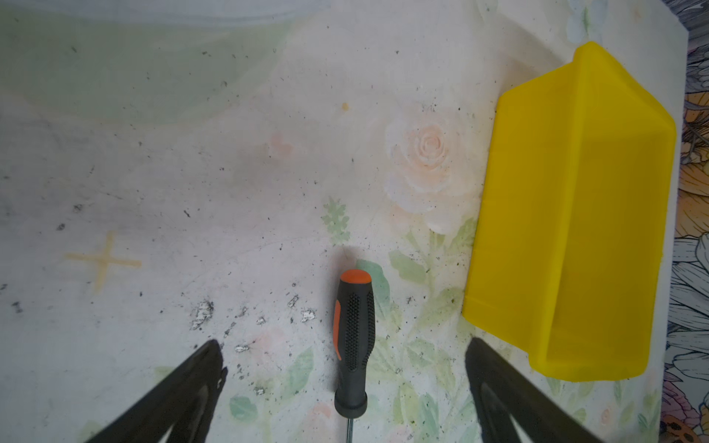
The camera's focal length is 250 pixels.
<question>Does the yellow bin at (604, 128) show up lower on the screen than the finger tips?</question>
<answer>No.</answer>
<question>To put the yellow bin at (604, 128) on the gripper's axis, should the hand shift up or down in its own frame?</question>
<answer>For pointing at the yellow bin at (604, 128), the required vertical shift in gripper coordinates is up.</answer>
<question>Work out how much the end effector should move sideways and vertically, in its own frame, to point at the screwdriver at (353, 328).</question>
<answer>Shift 0.2 in to the right and 2.0 in down.</answer>
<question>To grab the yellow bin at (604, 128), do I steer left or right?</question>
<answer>The answer is right.</answer>
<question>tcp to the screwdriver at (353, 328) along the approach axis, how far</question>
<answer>The screwdriver at (353, 328) is 2.2 in ahead.</answer>
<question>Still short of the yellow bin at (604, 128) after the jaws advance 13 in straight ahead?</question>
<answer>no</answer>
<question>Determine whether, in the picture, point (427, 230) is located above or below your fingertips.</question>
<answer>In the picture, point (427, 230) is above the fingertips.</answer>
